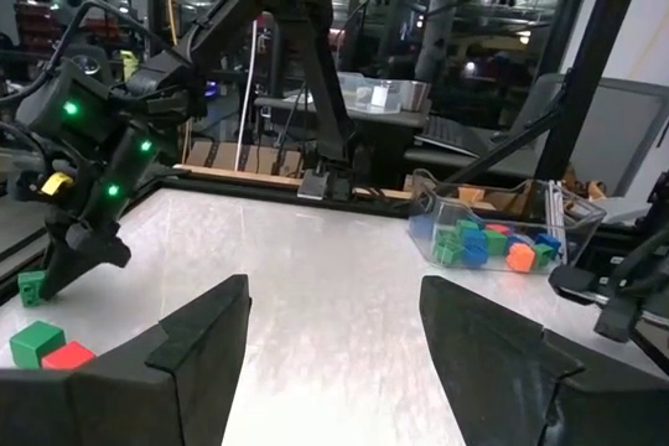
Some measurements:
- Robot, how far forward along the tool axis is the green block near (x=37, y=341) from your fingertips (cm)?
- Approximately 19.6 cm.
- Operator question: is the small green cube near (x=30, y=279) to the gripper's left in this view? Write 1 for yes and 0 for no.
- 1
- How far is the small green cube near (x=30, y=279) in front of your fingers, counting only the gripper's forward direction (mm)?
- About 286 mm along the axis.
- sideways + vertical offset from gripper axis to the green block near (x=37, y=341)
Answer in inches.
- It's 9.2 in left and 6.2 in down.
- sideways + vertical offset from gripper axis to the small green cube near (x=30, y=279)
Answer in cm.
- Move 29.2 cm left and 14.3 cm down.
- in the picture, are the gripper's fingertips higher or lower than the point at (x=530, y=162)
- In the picture, the gripper's fingertips appear lower than the point at (x=530, y=162).
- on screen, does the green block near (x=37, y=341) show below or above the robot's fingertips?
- The green block near (x=37, y=341) appears below the robot's fingertips in the image.
